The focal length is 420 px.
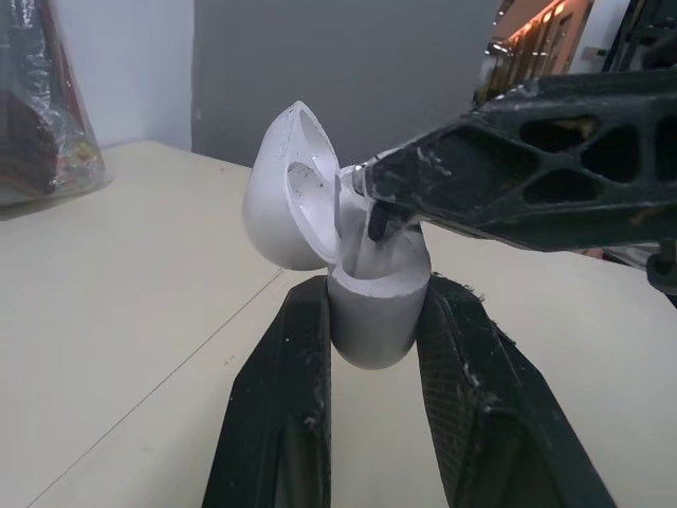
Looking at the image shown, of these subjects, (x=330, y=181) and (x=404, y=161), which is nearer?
(x=404, y=161)

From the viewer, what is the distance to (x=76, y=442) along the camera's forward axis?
8.30 inches

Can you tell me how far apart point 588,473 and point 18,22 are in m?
0.566

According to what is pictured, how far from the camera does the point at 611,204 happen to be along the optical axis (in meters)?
0.063

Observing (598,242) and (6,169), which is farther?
(6,169)

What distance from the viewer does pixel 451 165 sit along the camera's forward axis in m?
0.062

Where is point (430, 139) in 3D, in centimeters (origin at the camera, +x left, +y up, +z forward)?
(-1.3, 1.7, 6.2)

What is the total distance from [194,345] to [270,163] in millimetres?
242

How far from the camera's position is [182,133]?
2.748 feet

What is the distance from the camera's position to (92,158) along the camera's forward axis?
48.5cm

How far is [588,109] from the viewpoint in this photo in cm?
6.0

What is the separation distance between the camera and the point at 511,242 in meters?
0.068

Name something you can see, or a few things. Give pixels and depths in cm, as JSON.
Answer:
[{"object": "lid", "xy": [288, 189], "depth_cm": 7.2}, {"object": "white earbud case", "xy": [372, 307], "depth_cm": 7.7}]

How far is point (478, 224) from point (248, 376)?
4.3cm

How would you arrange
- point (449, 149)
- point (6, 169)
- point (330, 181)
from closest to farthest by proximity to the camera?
point (449, 149) < point (330, 181) < point (6, 169)

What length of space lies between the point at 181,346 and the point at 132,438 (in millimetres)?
74

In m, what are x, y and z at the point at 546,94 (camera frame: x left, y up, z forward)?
(-0.031, 0.024, 0.062)

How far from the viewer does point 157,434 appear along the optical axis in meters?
0.222
